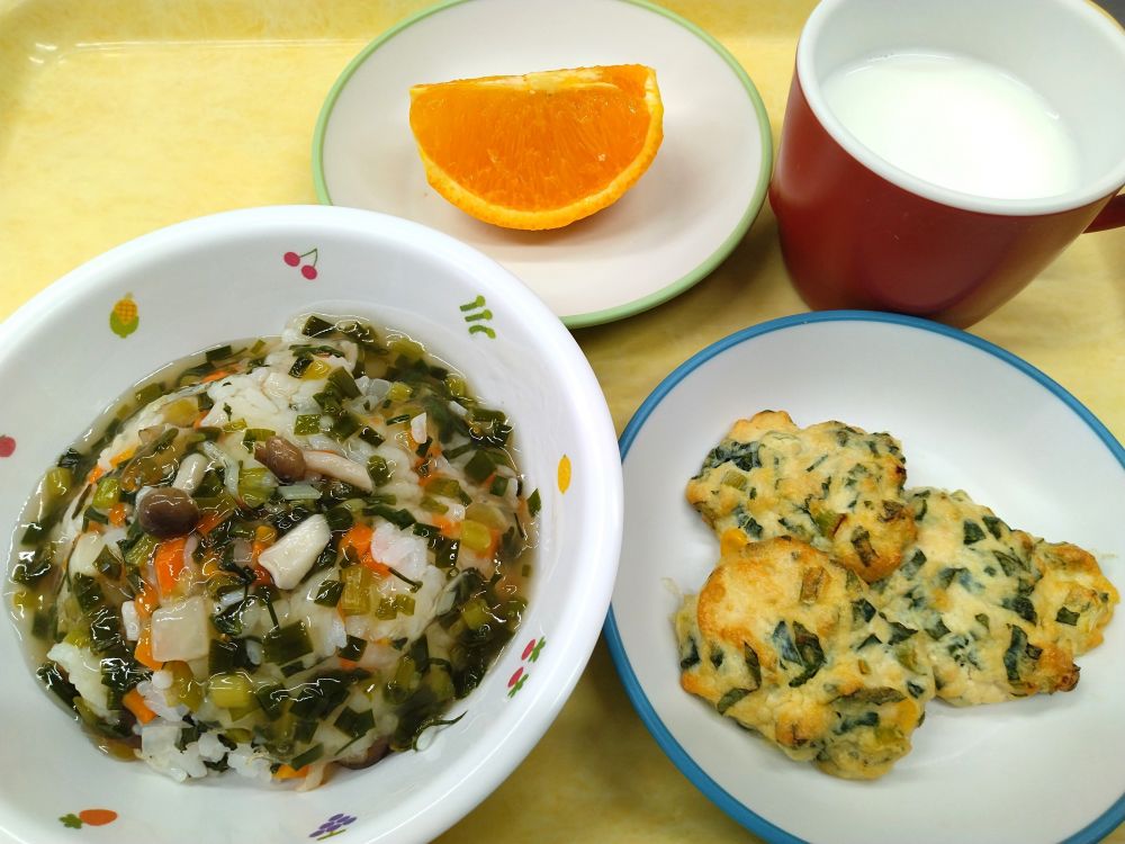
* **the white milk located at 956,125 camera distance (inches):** 12
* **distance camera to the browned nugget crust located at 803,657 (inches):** 10
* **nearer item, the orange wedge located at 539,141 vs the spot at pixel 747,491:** spot at pixel 747,491
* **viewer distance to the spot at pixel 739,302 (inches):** 13
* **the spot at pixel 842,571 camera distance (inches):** 10
